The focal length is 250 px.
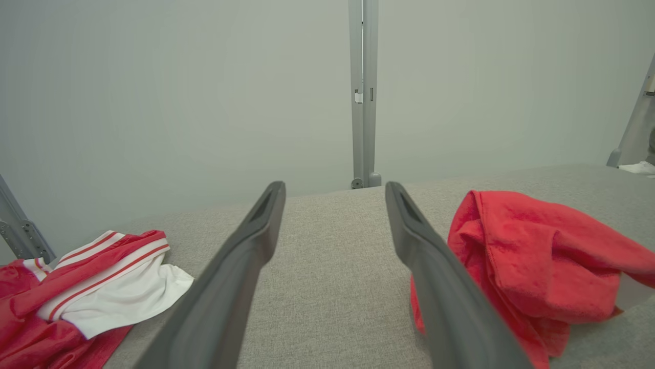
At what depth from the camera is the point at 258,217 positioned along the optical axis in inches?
3.46

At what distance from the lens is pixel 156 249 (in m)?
0.288

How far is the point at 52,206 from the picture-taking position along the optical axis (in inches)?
26.48

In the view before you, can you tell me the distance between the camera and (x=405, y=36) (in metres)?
0.635

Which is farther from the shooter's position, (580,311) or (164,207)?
(164,207)

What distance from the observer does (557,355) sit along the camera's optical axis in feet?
0.581

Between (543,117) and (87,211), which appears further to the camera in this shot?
(543,117)

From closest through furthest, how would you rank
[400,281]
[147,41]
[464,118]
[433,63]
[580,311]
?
[580,311]
[400,281]
[147,41]
[433,63]
[464,118]

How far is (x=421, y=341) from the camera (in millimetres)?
202

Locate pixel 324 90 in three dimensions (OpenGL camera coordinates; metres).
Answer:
(-0.006, 0.224, -0.654)

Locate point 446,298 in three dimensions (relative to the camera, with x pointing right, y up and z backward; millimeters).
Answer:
(29, -30, -60)

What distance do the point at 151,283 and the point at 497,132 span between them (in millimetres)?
928

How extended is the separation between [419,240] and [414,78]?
2.310ft

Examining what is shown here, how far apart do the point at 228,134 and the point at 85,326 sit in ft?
1.734

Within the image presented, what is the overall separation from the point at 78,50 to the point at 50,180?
36.8cm

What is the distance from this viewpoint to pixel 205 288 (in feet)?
0.196

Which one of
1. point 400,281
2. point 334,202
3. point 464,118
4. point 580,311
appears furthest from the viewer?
point 464,118

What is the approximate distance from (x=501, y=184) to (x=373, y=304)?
34.7 centimetres

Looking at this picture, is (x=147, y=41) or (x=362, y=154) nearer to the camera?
(x=147, y=41)

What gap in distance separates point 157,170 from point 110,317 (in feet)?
1.840

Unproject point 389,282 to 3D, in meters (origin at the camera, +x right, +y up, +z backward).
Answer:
(0.064, -0.109, -0.256)

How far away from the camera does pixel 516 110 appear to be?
0.759 m

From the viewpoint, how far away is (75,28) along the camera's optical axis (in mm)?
517
